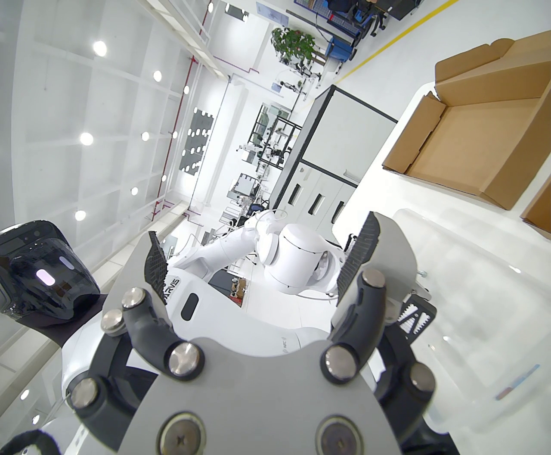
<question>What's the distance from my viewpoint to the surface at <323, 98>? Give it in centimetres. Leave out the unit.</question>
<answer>104.0</answer>
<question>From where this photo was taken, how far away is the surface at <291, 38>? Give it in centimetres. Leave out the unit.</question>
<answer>451.9</answer>
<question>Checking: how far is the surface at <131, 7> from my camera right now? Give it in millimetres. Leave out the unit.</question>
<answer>2891</answer>
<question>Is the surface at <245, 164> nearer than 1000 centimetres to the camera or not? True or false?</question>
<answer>true</answer>
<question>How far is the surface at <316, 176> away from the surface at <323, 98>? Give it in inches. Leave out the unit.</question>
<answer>15.8</answer>
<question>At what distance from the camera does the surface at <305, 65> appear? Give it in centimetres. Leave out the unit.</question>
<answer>481.1</answer>
